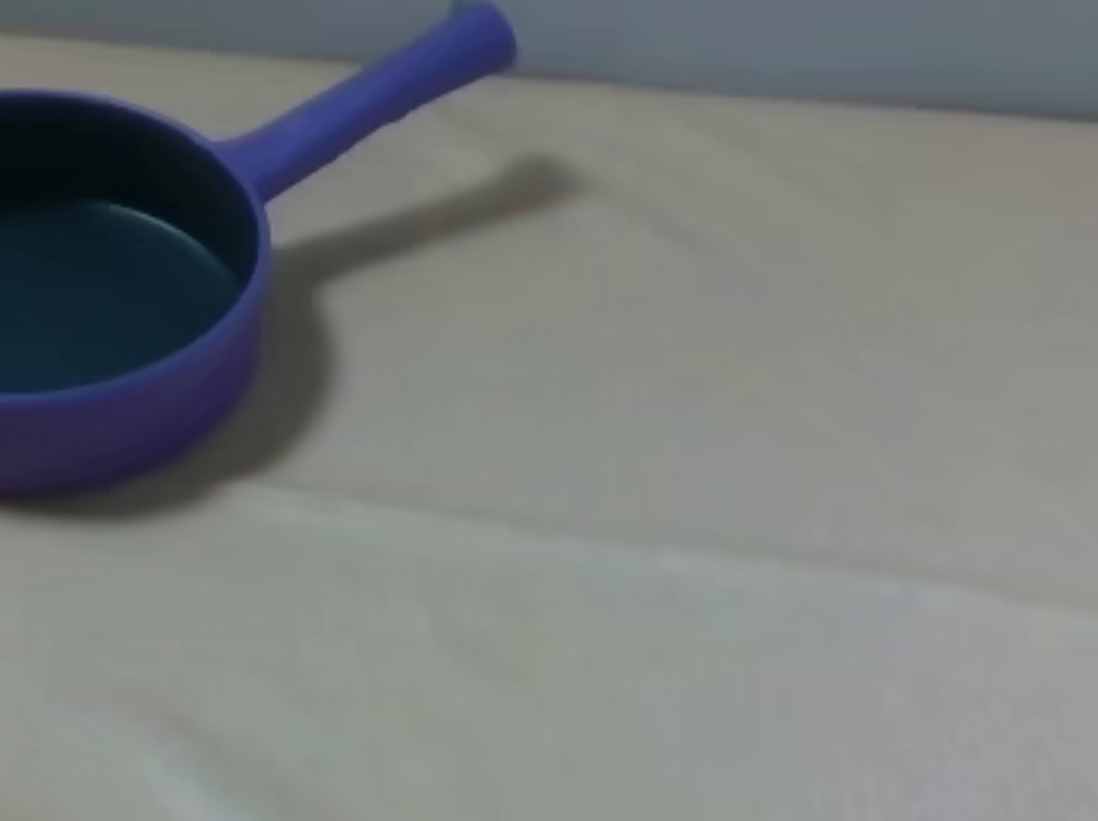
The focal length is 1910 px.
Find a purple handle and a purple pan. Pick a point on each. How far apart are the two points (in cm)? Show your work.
Purple handle: pixel (470, 45), depth ≈ 59.1 cm
Purple pan: pixel (14, 281), depth ≈ 58.4 cm
Offset in the image plane ≈ 15.7 cm
Depth offset = 59.1 - 58.4 = 0.7 cm
Total distance = √(offset in the image plane² + depth offset²) = √(15.7² + 0.7²) = 15.7 cm
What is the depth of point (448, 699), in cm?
48.6
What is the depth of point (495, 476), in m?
0.542
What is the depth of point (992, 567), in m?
0.525
